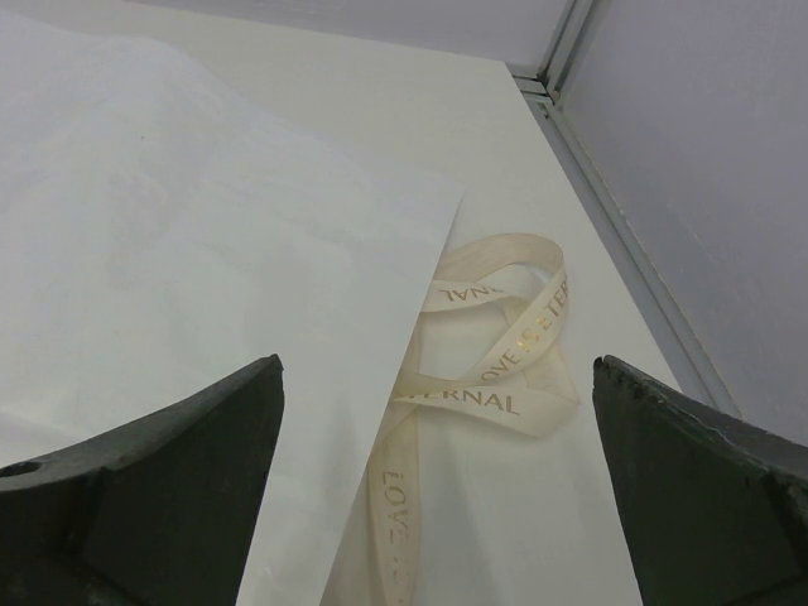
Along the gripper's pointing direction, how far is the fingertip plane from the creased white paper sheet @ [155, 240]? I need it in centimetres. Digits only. 11.7
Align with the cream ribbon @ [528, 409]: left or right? right
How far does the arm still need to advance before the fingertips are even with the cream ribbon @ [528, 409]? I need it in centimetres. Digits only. 4.8
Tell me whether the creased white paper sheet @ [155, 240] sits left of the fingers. Yes.
